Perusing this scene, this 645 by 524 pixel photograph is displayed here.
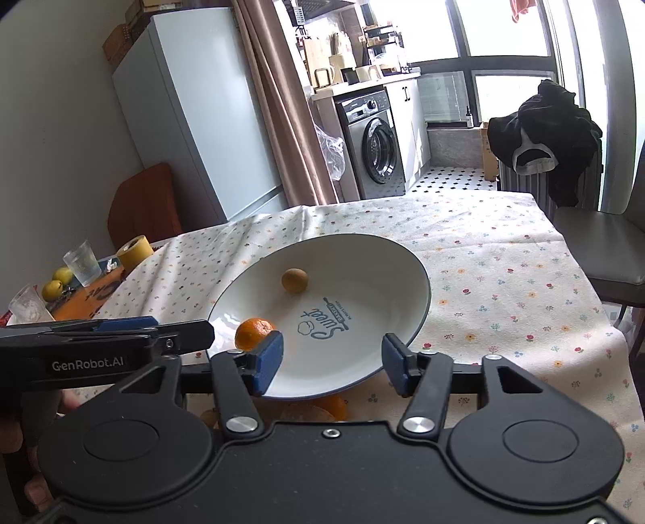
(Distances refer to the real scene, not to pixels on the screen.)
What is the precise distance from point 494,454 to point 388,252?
0.263m

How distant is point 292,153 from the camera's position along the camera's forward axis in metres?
1.216

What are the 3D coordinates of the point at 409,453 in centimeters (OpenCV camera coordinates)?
(1.5, 3.6, 4.8)

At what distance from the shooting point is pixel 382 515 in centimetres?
3.4

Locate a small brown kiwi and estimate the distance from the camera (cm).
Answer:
[294,280], 32.2 cm

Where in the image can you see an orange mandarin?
[254,333]

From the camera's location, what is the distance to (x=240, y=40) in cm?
94.2

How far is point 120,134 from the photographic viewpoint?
1073 mm

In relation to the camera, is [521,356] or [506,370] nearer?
[506,370]

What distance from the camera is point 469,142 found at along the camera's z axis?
2.276 m

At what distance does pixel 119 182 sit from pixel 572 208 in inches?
76.11

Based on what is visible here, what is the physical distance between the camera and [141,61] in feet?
2.539

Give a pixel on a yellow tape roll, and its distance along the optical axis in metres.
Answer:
(135, 252), 0.533 metres

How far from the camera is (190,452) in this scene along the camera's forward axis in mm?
44

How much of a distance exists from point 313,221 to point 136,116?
1135mm

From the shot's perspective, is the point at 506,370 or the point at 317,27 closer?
the point at 506,370

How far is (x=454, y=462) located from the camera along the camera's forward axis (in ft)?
0.142

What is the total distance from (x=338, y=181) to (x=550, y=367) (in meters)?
1.540

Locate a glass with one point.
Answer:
(83, 262)

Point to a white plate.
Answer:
[387, 258]

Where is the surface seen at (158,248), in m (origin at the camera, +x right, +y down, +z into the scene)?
(-0.396, -0.040, 0.611)

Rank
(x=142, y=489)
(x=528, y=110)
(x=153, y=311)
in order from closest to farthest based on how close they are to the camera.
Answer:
(x=142, y=489) → (x=153, y=311) → (x=528, y=110)
